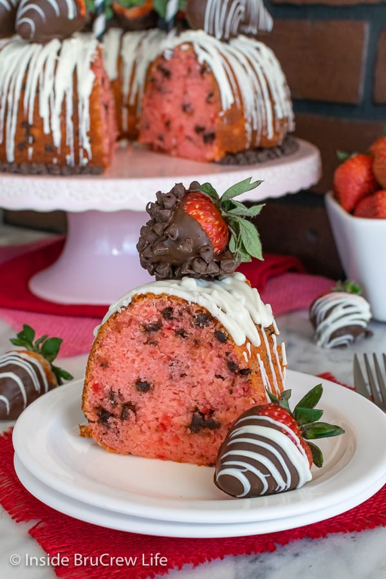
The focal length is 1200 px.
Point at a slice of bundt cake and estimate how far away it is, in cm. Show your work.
Position in the image: (185, 335)
Edges: (152, 457), (231, 186)
Apparent size = √((231 − 152)² + (457 − 186)²) = 282 px
Real size ≈ 12.6 cm
Distance = focal length × real size / apparent size = 1200 × 12.6 / 282 = 53.6 cm
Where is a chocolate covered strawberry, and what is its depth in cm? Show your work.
Position in the image: (273, 447)
Edges: (220, 488), (320, 410)
Apparent size = √((320 − 220)² + (488 − 410)²) = 127 px
Real size ≈ 5.2 cm
Distance = focal length × real size / apparent size = 1200 × 5.2 / 127 = 49.1 cm
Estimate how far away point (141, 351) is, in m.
0.54
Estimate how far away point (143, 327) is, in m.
0.54
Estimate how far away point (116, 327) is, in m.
0.54
